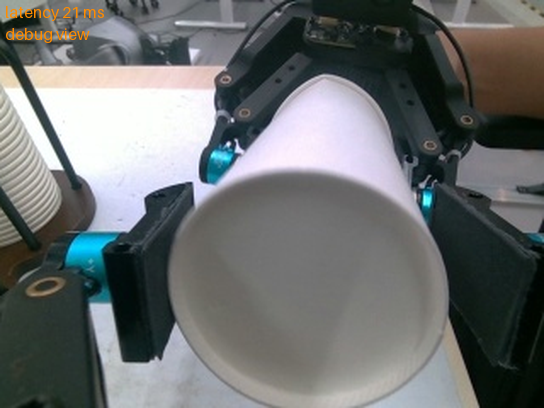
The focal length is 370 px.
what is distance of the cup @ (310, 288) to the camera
From where the picture was taken, the cup @ (310, 288) is about 7.5 cm away.
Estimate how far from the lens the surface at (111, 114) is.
The surface at (111, 114) lies at roughly 41.2 cm from the camera.
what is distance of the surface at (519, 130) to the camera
In this image, the depth of the surface at (519, 130) is roughly 31.5 cm.
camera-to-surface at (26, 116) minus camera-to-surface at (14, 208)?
With the surface at (14, 208) set to zero depth, the surface at (26, 116) sits at 18.1 cm.
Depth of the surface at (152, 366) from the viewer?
Measured from the camera, the surface at (152, 366) is 20.5 cm away.
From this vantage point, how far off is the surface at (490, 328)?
The surface at (490, 328) lies at roughly 7.8 cm from the camera.
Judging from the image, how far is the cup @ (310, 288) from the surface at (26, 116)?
The actual distance between the cup @ (310, 288) and the surface at (26, 116) is close to 45.3 cm.
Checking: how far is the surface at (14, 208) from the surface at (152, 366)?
The real-world distance between the surface at (14, 208) and the surface at (152, 366) is approximately 13.1 cm.
